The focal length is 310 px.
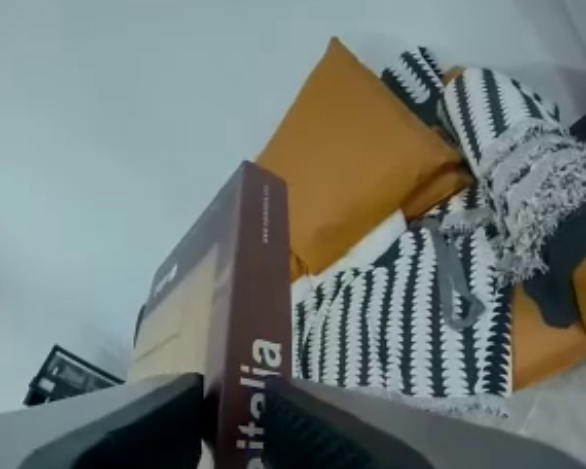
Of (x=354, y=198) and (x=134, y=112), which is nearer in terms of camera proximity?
(x=354, y=198)

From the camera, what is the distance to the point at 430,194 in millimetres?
768

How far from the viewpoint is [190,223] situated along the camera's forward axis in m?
1.320

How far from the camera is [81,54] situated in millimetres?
816

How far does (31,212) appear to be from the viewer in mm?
1383

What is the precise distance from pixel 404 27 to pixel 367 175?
43.3cm

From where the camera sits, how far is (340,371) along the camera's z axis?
76.5cm

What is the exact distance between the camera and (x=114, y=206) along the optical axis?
128.9 cm

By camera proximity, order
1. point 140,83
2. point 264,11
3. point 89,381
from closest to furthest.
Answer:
1. point 264,11
2. point 140,83
3. point 89,381

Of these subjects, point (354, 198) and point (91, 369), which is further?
point (91, 369)

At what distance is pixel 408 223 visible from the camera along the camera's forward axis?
2.734ft

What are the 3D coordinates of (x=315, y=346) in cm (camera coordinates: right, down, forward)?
(6.9, 31.9, 87.5)

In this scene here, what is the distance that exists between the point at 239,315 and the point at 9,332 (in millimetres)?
3657

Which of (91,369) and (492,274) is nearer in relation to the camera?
(492,274)

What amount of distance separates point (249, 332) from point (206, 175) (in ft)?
3.614

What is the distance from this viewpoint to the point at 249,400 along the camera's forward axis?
10.4 centimetres

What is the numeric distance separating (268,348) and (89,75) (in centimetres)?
118.7

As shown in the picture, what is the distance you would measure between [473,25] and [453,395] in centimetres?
90.5

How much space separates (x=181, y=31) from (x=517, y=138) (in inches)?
34.70

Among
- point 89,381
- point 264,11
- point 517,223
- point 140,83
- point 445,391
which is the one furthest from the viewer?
point 89,381

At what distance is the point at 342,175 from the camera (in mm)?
801

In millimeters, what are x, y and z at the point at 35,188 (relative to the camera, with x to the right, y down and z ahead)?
(-1294, -234, 1246)

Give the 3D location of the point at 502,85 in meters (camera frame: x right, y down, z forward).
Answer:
(0.447, -0.301, 0.572)
